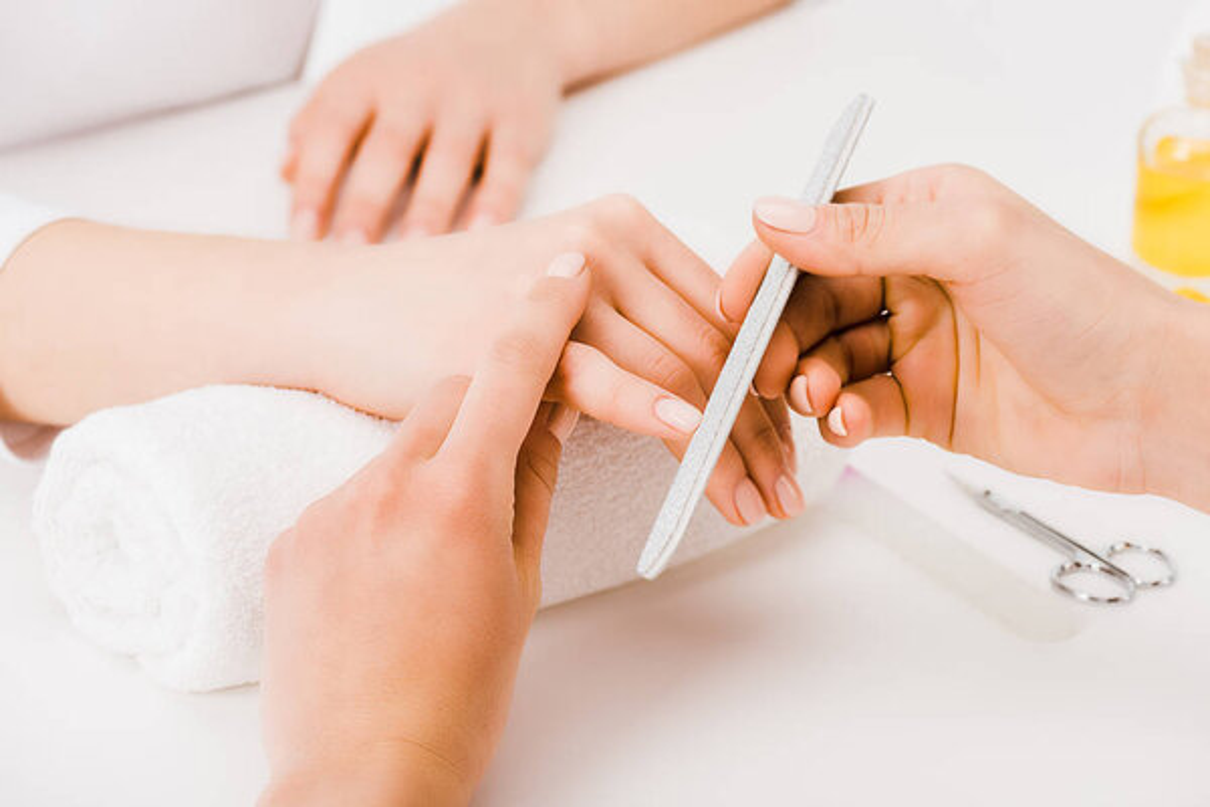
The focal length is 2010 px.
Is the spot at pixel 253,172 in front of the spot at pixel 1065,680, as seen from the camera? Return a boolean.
False

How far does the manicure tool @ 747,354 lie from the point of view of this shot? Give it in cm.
68.3cm.

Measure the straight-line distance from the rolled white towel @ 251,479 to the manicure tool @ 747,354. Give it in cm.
Just about 17.7cm.

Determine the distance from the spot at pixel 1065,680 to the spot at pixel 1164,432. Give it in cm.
Just about 10.2cm.

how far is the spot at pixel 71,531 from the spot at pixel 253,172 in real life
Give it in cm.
I'd say 32.3cm.

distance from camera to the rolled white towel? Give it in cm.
The camera is 69.8cm from the rolled white towel.

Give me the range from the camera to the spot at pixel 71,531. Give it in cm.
About 72.9cm.

